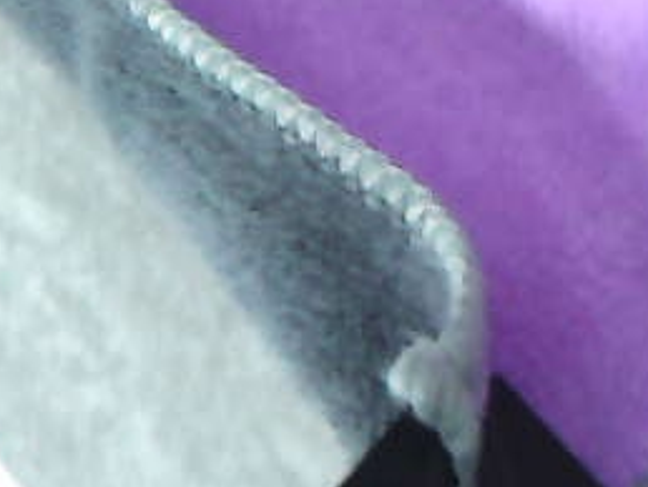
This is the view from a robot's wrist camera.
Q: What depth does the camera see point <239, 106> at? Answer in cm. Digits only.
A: 17.5
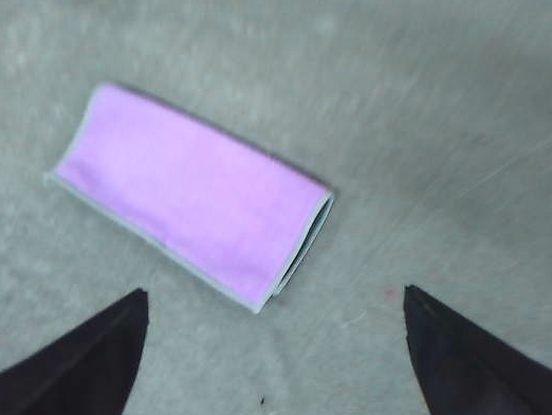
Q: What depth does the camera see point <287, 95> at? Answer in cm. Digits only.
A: 43.9
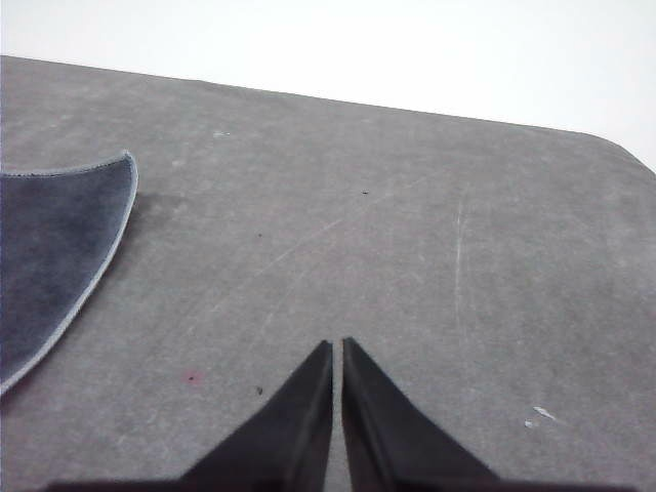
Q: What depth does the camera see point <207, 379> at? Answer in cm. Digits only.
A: 24.6
